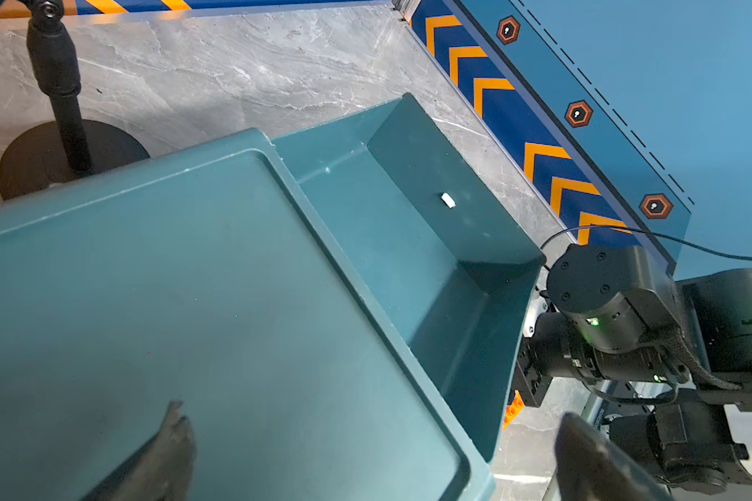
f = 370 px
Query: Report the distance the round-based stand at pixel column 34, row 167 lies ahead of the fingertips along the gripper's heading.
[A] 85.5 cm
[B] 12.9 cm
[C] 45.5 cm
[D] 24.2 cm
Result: D
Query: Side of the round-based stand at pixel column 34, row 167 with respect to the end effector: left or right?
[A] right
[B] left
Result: B
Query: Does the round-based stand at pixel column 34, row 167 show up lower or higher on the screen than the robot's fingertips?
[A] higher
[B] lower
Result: A
